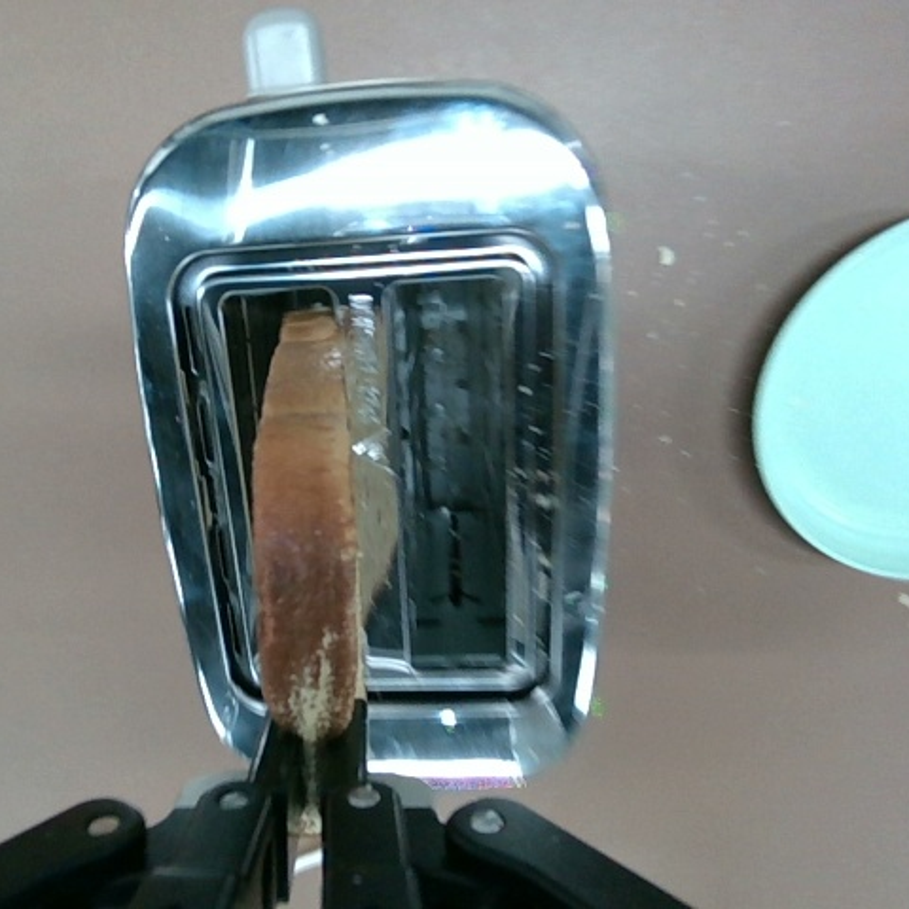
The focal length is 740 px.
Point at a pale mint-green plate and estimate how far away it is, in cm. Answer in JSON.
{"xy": [858, 396], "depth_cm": 38.7}
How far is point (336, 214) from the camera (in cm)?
21.2
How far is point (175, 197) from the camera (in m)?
0.216
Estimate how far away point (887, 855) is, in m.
0.490
